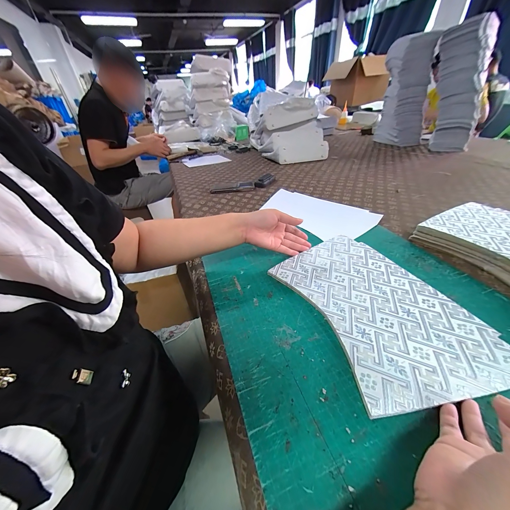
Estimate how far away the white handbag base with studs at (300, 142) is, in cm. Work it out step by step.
Opposite edges: (265, 156), (329, 148)
True size ≈ 34.6 cm
Size in the image = √((329 − 265)² + (156 − 148)²) = 64 px
Focal length ≈ 210 px
Depth = focal length × true size ÷ size in the image = 210 × 34.6 ÷ 64 = 113.5 cm
